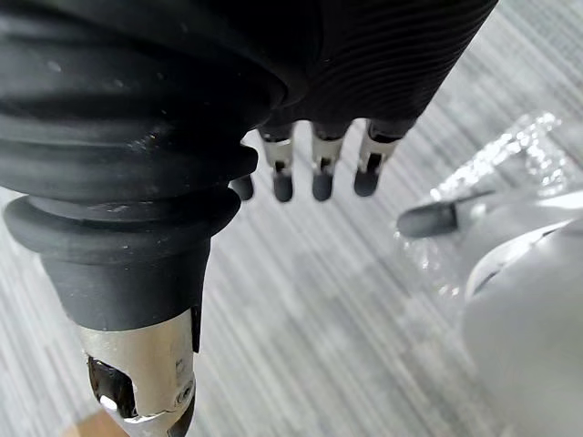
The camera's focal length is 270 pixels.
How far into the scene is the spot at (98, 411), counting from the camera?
About 0.811 meters
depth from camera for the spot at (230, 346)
About 0.748 meters
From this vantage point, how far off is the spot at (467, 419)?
About 0.544 meters
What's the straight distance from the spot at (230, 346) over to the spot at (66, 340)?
About 0.792 meters
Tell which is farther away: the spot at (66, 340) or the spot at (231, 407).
The spot at (66, 340)
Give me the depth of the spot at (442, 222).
About 0.548 meters
